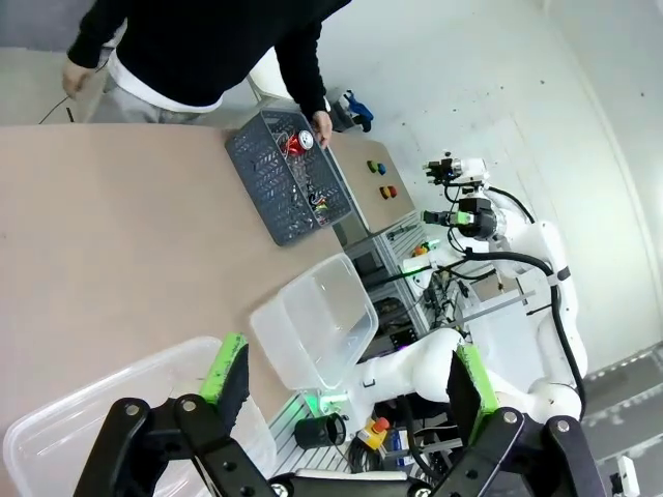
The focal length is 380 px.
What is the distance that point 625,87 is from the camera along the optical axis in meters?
1.960

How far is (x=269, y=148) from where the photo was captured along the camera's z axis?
76.2 centimetres

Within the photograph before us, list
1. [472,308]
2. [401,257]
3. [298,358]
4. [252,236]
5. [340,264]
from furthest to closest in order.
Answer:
[472,308], [401,257], [340,264], [252,236], [298,358]

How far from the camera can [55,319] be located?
381 millimetres

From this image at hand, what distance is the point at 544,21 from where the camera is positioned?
7.129ft

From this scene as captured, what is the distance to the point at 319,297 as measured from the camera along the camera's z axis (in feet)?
3.004

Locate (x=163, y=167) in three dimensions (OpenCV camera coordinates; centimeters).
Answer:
(-31.6, -16.3, 64.6)

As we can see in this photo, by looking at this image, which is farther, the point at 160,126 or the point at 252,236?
the point at 252,236

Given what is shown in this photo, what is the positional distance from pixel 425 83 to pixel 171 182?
2.590 metres

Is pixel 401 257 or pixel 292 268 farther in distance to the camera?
pixel 401 257

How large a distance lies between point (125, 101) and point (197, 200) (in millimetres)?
280

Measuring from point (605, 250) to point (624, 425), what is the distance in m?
1.349

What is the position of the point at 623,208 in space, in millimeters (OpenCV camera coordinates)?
(2254, -350, 2270)

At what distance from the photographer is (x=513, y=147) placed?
254.2 centimetres

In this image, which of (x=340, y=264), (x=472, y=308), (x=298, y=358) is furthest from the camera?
(x=472, y=308)

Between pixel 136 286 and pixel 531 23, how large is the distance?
122.51 inches

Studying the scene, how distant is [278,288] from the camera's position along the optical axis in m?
0.798

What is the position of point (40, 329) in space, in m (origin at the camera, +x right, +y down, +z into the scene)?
(-0.358, 0.094, 0.359)

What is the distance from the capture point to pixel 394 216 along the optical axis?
6.167 feet

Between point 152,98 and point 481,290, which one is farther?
point 481,290

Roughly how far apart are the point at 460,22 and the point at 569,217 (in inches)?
68.63

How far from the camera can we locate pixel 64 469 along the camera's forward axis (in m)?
0.306

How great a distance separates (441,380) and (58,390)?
73.2cm
